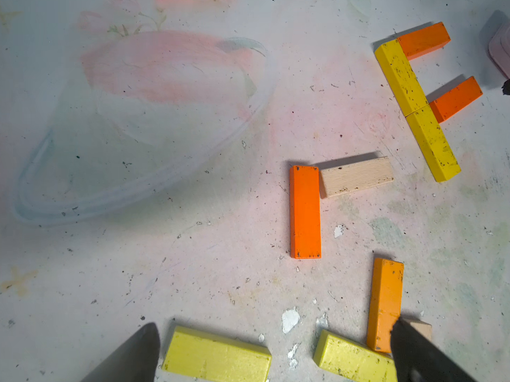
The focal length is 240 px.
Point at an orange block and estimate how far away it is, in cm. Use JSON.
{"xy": [304, 176], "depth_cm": 24.3}
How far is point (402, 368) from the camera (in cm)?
8.3
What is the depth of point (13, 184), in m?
0.195
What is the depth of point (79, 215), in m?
0.203
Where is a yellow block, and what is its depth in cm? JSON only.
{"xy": [210, 357], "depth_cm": 20.1}
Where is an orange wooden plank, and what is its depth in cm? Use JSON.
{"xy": [465, 93], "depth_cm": 31.5}
